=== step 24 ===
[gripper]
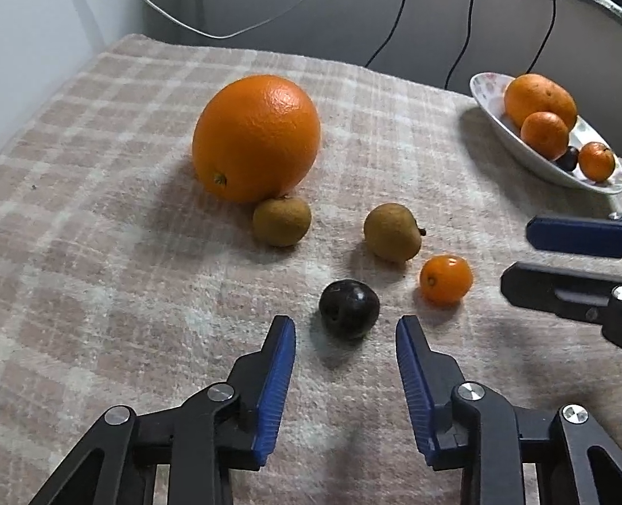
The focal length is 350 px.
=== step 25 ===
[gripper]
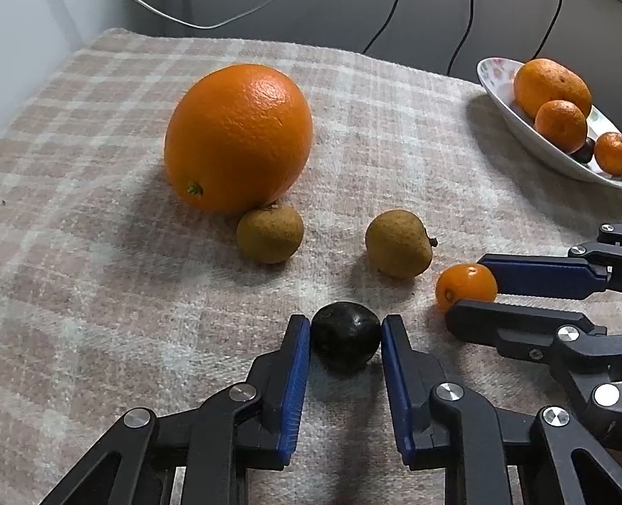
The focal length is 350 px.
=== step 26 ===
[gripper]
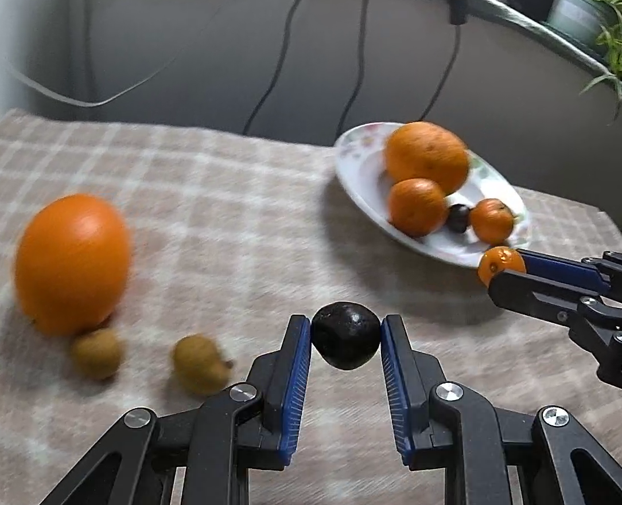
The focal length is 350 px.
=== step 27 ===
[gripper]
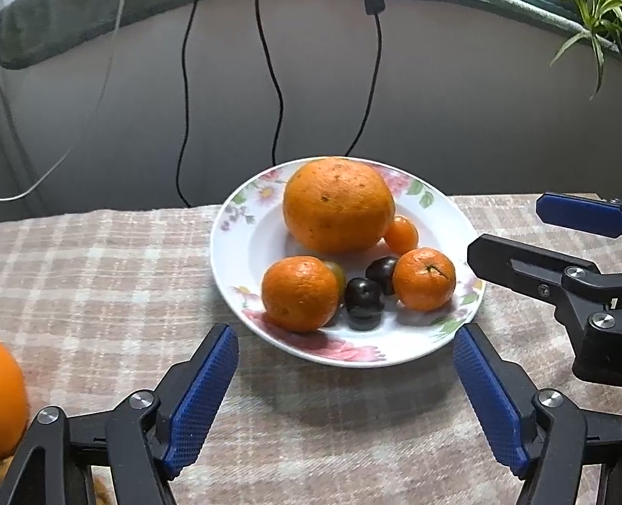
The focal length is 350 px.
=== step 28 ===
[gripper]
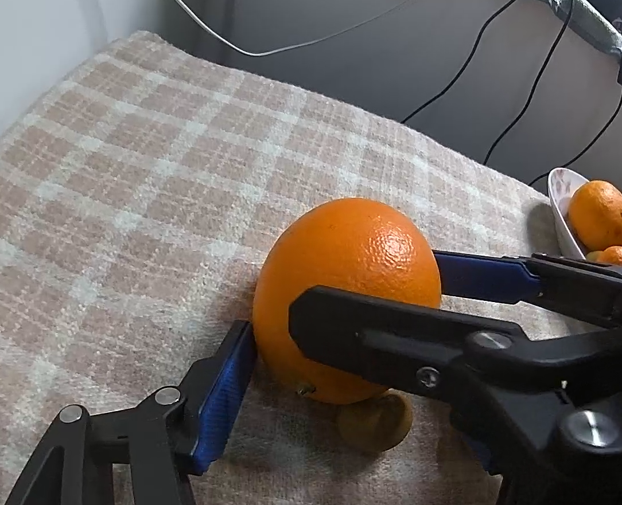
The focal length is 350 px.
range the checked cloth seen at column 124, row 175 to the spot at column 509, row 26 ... 385 mm
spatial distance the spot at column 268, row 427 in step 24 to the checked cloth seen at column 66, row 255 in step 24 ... 137 mm
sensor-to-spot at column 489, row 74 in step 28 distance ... 328 mm
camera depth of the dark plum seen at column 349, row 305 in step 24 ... 135 mm
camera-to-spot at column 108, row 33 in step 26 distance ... 336 mm
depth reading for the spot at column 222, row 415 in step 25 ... 73 mm
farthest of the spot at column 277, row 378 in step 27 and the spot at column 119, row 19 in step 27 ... the spot at column 119, row 19 in step 27
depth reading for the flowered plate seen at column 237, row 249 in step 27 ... 219 mm
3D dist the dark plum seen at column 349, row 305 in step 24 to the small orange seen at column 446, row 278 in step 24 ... 49 mm
